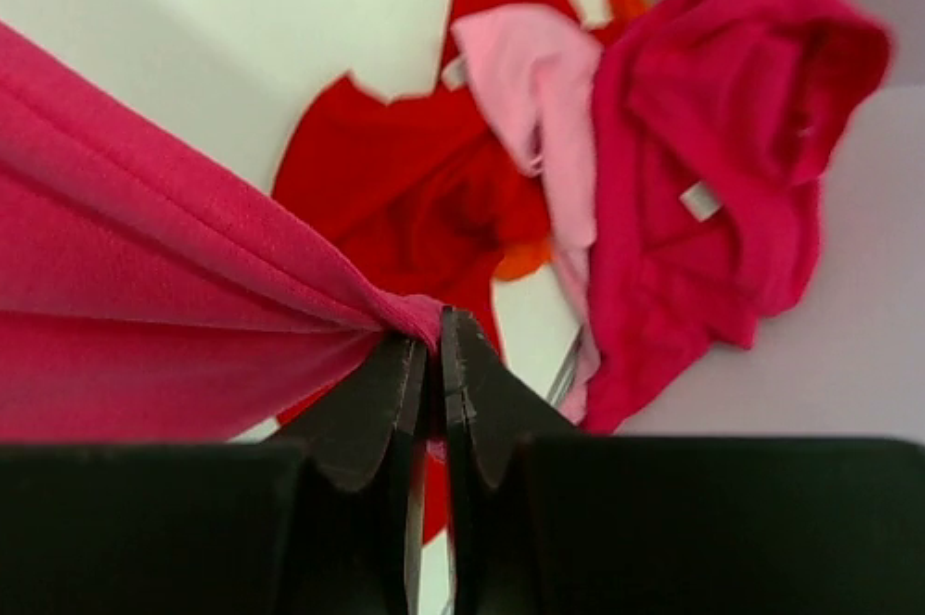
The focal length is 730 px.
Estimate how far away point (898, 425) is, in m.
0.443
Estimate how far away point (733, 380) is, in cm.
54.2
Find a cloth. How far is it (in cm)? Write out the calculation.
Location: (729, 91)
Opposite edges: (597, 166), (818, 246)
Apparent size = √((818 − 597)² + (246 − 166)²) = 235 px
Actual size ≈ 16.7 cm
Depth = focal length × actual size / apparent size = 730 × 16.7 / 235 = 51.9 cm
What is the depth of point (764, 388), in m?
0.520
